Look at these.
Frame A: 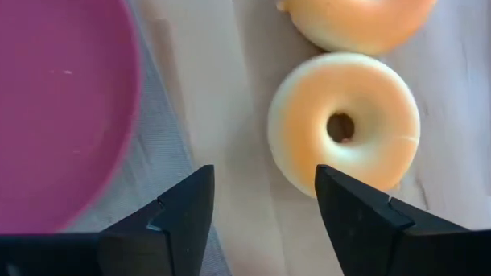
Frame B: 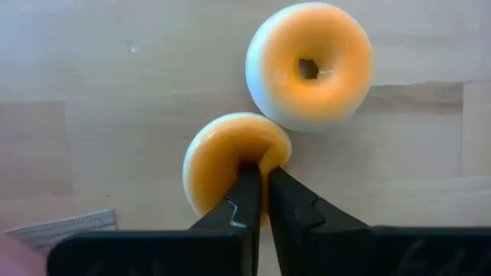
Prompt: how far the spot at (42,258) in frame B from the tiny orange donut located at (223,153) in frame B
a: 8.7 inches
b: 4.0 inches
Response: b

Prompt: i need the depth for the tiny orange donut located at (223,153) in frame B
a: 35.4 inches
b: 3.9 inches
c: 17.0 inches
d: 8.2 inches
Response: b

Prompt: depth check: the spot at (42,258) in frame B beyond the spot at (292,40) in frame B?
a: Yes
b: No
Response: a

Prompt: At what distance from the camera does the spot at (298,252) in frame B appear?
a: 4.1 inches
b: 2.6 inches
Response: b

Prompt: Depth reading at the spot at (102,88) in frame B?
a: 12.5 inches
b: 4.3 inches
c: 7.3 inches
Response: b

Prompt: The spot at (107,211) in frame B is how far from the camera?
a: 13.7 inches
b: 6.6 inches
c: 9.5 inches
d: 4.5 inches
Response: d

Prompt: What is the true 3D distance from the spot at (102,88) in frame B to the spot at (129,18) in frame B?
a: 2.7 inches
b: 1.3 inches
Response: b

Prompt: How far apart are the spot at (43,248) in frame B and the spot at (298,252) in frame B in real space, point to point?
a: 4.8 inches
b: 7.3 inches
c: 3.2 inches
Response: a

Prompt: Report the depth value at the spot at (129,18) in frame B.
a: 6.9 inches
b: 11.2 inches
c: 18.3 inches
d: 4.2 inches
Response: d

